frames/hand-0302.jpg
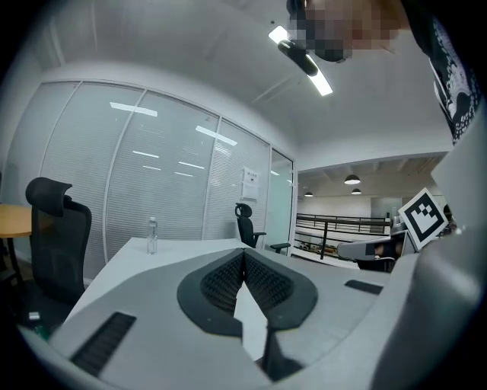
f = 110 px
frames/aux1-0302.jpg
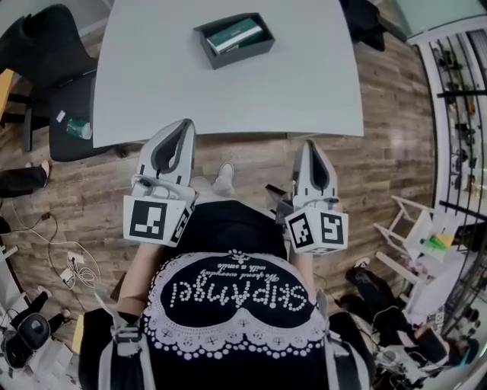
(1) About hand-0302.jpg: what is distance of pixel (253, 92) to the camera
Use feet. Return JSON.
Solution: {"value_ft": 6.4}
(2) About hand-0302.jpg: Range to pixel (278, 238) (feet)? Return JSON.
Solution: {"value_ft": 7.3}
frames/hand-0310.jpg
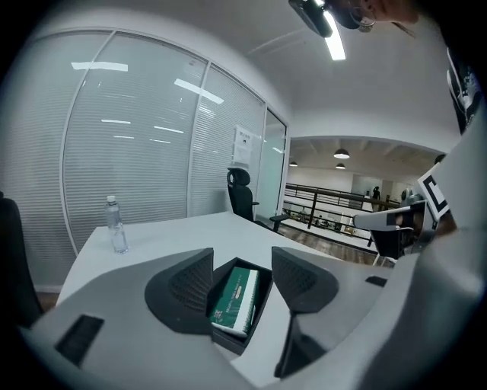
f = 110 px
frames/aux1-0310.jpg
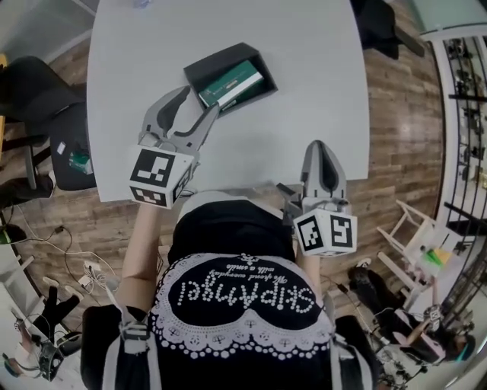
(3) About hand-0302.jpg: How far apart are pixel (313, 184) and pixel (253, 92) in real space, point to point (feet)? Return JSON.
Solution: {"value_ft": 17.1}
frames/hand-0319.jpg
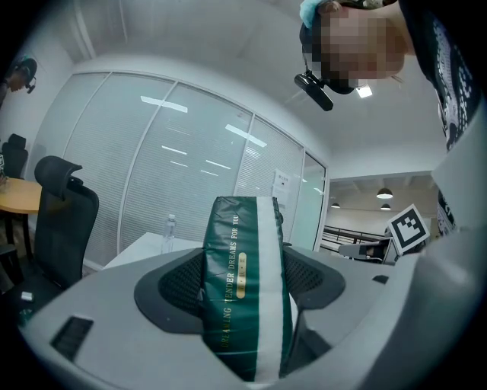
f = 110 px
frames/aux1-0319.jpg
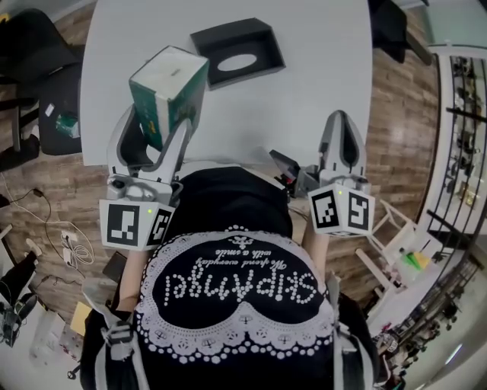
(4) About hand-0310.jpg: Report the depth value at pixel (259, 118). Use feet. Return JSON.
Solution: {"value_ft": 5.2}
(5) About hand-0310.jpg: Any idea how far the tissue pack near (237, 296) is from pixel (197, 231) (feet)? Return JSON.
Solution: {"value_ft": 1.6}
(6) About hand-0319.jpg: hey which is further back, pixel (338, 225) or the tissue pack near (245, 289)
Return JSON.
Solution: {"value": "pixel (338, 225)"}
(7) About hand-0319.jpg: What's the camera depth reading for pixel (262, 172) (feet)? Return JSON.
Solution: {"value_ft": 4.8}
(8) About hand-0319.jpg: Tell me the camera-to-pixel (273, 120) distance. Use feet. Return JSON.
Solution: {"value_ft": 5.2}
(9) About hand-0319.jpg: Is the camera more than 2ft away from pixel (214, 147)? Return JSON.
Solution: {"value": true}
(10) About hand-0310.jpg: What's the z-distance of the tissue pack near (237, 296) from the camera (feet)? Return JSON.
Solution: {"value_ft": 0.6}
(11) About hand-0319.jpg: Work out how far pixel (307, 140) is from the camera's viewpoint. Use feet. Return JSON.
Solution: {"value_ft": 6.4}
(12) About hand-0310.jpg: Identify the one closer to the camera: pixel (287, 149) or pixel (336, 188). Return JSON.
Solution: {"value": "pixel (287, 149)"}
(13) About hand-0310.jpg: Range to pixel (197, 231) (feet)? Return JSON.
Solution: {"value_ft": 2.0}
